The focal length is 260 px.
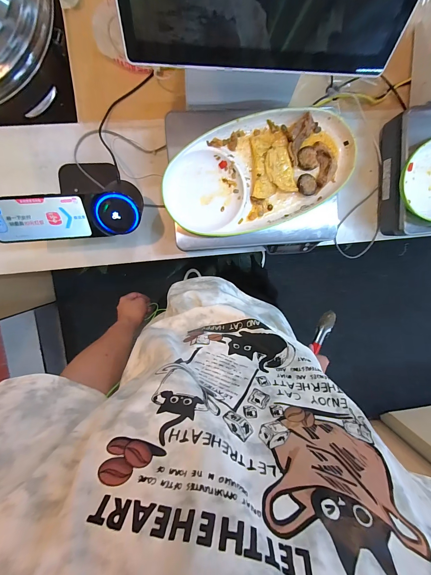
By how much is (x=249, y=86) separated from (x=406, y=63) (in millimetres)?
373

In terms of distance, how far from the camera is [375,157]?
23.27 inches

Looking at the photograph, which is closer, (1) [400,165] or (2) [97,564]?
(2) [97,564]

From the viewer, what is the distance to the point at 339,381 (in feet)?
4.771

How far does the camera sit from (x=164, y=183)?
0.455 meters

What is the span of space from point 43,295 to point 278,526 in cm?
113.9

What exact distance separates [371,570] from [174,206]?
0.482m

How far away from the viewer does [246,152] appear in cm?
48.1

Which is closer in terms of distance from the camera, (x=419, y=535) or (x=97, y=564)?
(x=97, y=564)

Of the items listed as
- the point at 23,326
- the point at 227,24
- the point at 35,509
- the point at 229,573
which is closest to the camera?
the point at 229,573

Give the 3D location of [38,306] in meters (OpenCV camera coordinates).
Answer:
(-0.714, 0.076, 1.032)

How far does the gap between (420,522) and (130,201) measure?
494 mm

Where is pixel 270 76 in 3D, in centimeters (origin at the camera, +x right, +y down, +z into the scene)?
(10.7, -41.0, 49.6)

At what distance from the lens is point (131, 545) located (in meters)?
0.143

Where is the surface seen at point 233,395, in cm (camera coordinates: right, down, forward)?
(1.8, 11.2, 26.6)

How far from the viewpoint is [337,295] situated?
150.9cm

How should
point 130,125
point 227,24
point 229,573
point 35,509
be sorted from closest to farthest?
point 229,573, point 35,509, point 130,125, point 227,24

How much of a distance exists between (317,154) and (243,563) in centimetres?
56.6

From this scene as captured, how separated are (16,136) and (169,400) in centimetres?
61.8

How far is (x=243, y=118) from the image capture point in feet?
1.473

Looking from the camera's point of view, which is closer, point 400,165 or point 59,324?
point 400,165

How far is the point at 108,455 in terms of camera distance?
0.598ft

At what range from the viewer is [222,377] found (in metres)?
0.291
